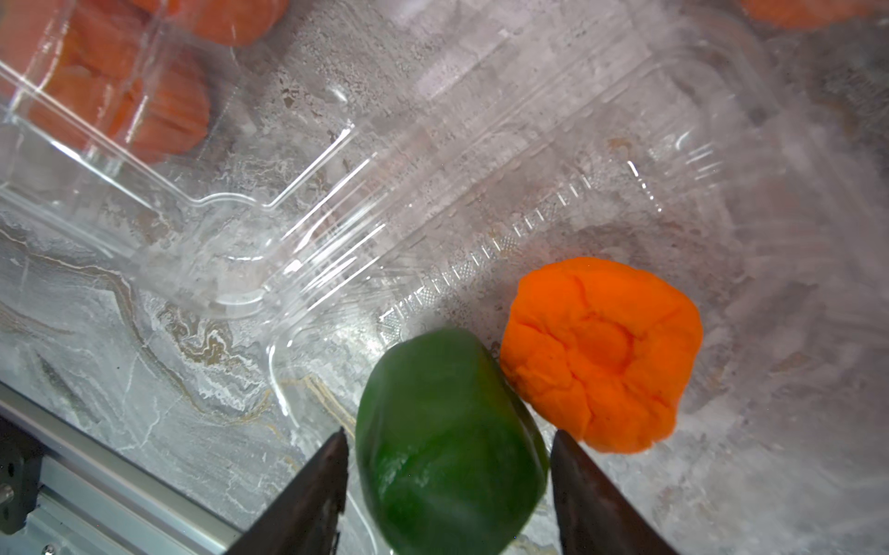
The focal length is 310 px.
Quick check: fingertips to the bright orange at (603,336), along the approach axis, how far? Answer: 0.6 in or so.
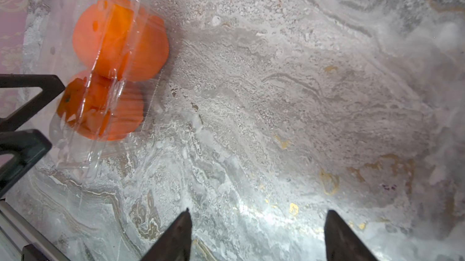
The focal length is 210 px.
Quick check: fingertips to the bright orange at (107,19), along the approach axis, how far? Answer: 4.6 in or so.
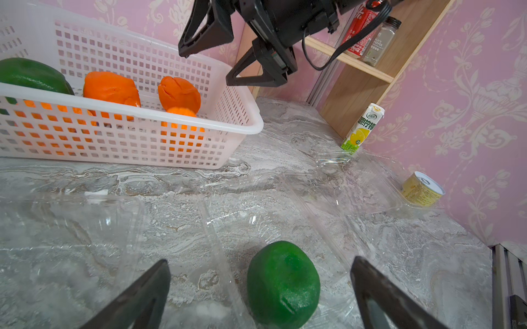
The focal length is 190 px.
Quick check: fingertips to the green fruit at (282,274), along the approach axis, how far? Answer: 1.7 in or so.
